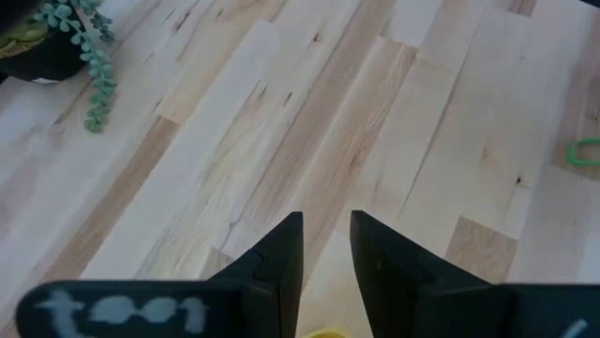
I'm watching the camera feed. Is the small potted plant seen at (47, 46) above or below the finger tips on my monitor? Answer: above
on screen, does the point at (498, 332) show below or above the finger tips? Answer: below
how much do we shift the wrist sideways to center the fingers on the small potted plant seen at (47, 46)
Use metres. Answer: 0.252 metres to the left
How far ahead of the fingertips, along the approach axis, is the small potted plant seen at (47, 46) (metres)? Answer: 0.210 metres
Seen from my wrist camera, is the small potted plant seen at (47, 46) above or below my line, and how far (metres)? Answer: 0.070 metres up
